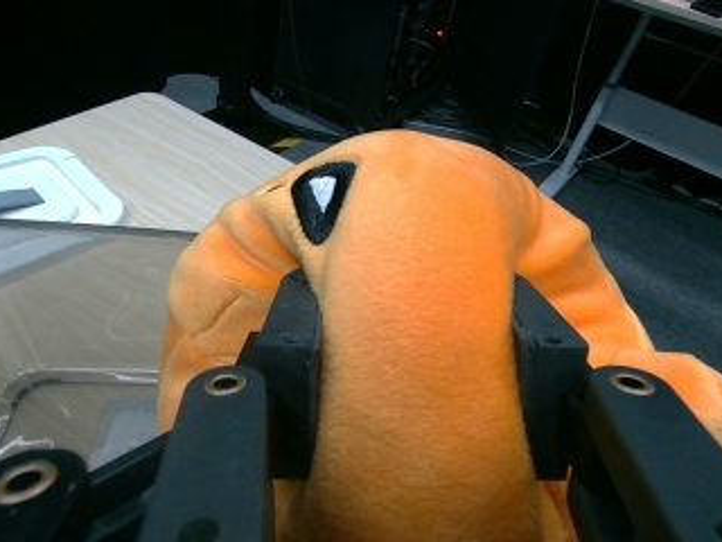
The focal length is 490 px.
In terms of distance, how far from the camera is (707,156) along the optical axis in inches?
65.37

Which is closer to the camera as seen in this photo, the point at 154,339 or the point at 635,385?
the point at 635,385

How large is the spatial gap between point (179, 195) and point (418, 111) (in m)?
1.774

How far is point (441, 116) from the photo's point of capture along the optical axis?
2.187m

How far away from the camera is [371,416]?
73 millimetres

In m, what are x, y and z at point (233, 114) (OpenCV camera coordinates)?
(-0.457, -0.563, 1.751)

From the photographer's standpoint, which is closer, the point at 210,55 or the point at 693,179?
the point at 210,55

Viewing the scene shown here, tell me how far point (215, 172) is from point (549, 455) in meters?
0.549

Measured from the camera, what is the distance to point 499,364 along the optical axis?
3.01 inches

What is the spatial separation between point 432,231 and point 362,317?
1.9 cm

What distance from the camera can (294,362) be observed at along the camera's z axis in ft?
0.232

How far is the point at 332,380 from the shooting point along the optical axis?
76mm

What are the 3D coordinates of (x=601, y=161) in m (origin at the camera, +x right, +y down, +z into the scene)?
(1.010, -0.461, 2.058)

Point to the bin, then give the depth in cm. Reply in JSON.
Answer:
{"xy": [28, 326], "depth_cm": 38.4}

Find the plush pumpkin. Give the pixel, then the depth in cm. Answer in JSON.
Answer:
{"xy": [411, 337], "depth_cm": 7.5}

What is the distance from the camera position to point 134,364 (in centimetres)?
37.7

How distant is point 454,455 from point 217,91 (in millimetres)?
1998

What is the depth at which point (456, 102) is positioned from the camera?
2.243 meters

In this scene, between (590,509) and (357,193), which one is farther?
(357,193)
